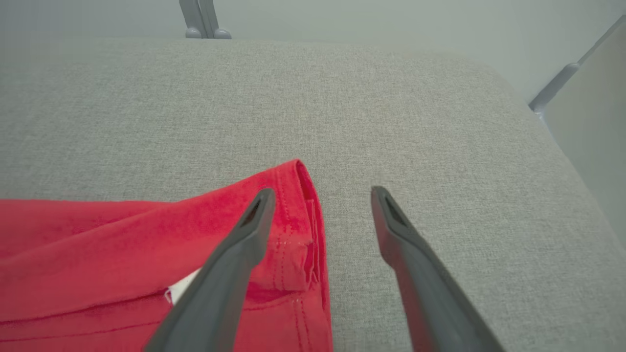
distance from camera to the surface at (x=53, y=295) = 12.6cm.
the surface at (x=348, y=285) / the surface at (x=200, y=220) distance = 10.3cm.
the surface at (x=162, y=126) depth estimate = 21.0cm.
the surface at (x=187, y=96) depth value = 23.4cm.
